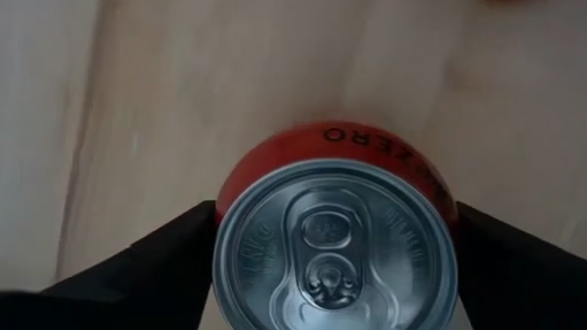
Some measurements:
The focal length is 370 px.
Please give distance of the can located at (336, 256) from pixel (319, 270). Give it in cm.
Taking depth into account, the can located at (336, 256) and pixel (319, 270) are 0.5 cm apart.

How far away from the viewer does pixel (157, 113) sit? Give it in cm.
Pixel (157, 113) has a depth from the camera of 20.5 cm.

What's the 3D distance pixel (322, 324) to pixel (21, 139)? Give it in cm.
Taking depth into account, pixel (322, 324) and pixel (21, 139) are 22.1 cm apart.

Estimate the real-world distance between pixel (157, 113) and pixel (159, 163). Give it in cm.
From pixel (157, 113) to pixel (159, 163) it is 2.9 cm.

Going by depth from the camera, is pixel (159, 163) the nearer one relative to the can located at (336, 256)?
No.

